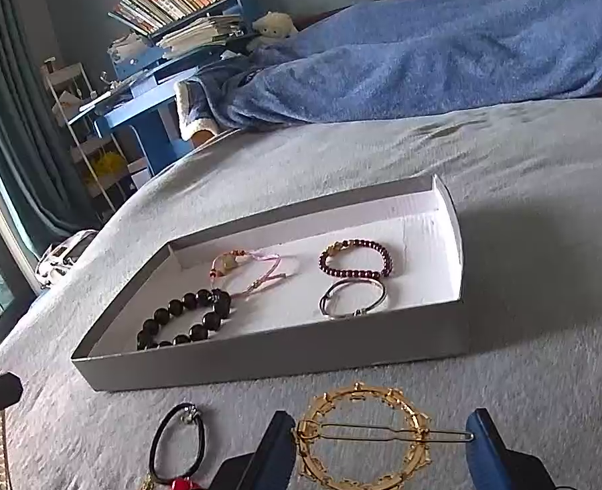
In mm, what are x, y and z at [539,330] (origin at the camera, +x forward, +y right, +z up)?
(198, 131, -44)

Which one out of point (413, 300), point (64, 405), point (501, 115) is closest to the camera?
point (413, 300)

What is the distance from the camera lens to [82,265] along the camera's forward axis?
61.7cm

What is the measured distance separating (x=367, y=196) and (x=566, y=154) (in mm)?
267

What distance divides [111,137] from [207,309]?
2.24m

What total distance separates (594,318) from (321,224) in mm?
257

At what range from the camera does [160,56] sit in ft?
5.65

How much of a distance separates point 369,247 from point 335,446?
18.9 cm

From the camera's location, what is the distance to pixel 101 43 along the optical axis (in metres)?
1.91

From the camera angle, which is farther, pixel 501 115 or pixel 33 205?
pixel 33 205

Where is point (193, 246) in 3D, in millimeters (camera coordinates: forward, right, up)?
(438, -116, 1)

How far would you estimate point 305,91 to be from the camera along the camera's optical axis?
1.03 metres

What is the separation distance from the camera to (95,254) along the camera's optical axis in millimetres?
641

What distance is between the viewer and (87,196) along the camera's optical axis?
2.07 metres

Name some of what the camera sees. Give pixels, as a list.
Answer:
- gold ring hair clip (361, 452)

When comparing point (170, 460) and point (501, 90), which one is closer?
point (170, 460)

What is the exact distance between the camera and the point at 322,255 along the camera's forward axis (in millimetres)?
344

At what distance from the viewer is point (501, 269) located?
0.26 meters
